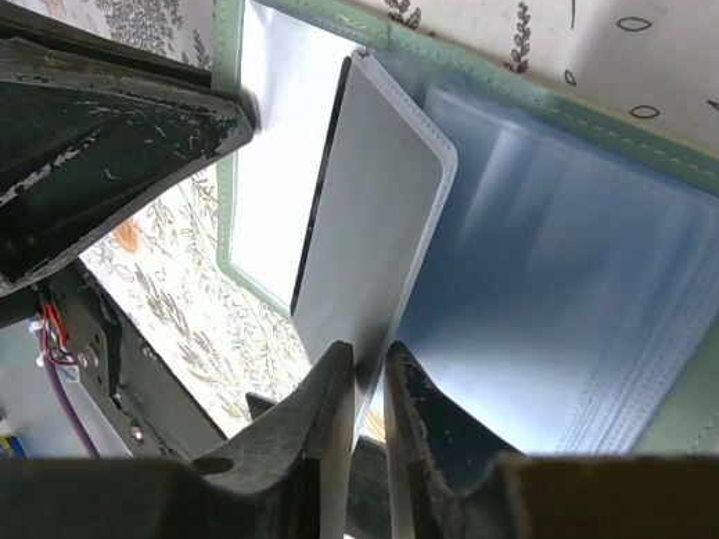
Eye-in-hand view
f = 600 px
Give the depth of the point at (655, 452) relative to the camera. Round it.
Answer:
12cm
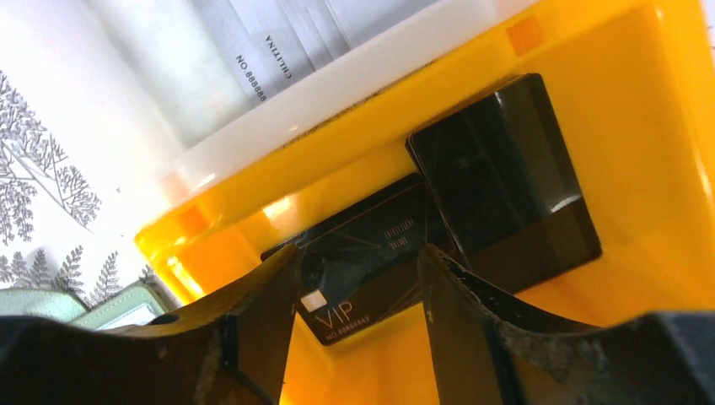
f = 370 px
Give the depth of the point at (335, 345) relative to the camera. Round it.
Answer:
19cm
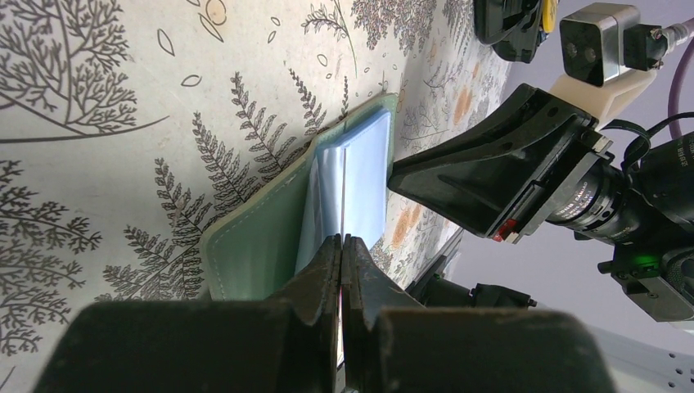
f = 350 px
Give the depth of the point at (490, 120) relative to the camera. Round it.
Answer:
25cm
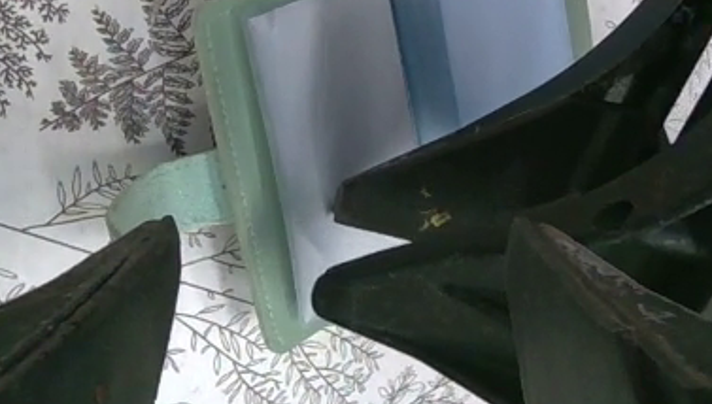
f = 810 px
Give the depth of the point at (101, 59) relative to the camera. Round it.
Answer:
21cm
